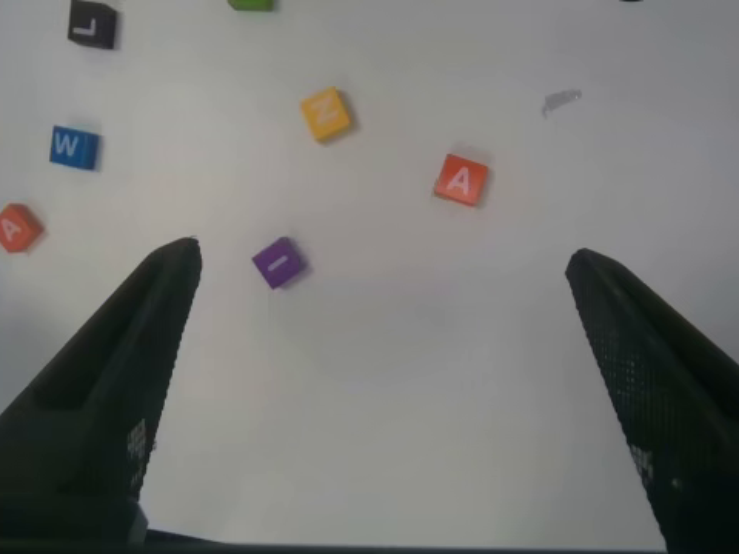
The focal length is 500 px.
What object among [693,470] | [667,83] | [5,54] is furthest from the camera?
[5,54]

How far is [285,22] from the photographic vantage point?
37.1 centimetres

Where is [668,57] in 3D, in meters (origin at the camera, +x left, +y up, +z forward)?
(-0.205, 0.150, 0.352)

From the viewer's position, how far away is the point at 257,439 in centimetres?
41.2

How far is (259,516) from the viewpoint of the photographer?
42.0 cm

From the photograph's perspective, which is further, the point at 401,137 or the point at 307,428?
the point at 307,428

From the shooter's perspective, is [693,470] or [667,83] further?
[667,83]

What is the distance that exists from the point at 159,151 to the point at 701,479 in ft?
1.32

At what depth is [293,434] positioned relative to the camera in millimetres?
409

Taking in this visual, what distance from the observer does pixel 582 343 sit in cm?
38.1

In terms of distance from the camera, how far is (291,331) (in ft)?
1.31

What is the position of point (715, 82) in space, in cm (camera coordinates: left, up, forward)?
(-23.6, 13.3, 35.2)

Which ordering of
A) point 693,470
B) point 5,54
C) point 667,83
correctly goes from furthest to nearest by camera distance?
1. point 5,54
2. point 667,83
3. point 693,470

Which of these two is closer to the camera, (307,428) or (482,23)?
(482,23)

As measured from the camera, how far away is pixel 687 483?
0.08 m

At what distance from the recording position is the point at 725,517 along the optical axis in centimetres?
7.5

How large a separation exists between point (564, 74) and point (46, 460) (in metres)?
0.38

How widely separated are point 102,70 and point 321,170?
0.20m

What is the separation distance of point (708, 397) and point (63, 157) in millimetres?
439

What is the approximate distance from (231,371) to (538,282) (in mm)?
252

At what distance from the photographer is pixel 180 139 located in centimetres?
38.9

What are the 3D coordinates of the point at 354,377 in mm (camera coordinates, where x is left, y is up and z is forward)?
(12, -81, 399)

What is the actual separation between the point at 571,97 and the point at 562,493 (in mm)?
298
